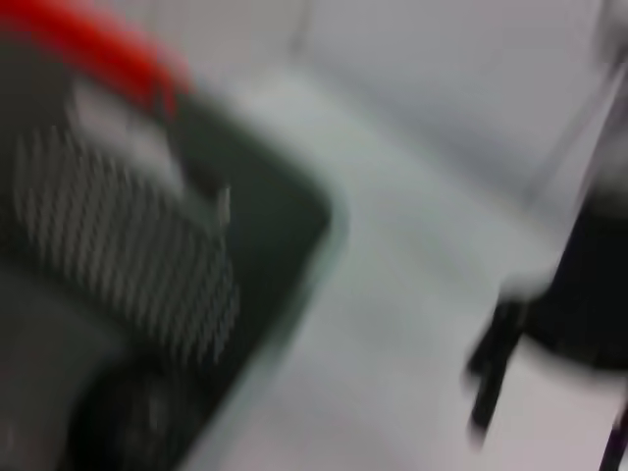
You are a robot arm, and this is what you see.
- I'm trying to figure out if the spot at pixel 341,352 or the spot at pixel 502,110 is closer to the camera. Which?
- The closer one is the spot at pixel 341,352.
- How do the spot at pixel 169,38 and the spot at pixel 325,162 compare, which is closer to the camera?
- The closer one is the spot at pixel 169,38.
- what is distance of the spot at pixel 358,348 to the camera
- Depth: 55.4cm.
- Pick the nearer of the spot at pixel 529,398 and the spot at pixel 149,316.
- The spot at pixel 149,316, it seems.
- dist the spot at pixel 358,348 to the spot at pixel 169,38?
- Somewhere around 32.9cm.
